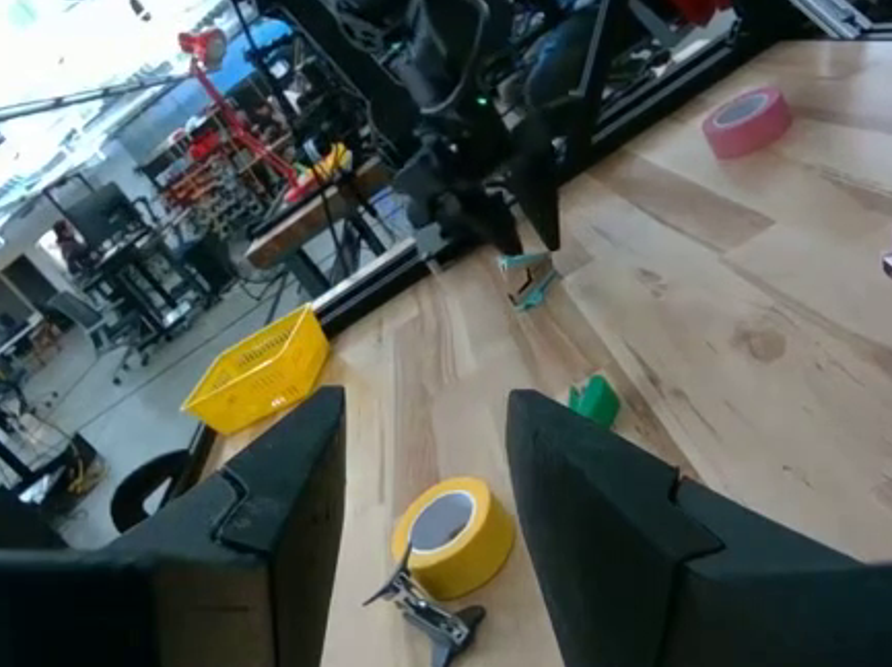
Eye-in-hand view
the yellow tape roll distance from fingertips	26 centimeters
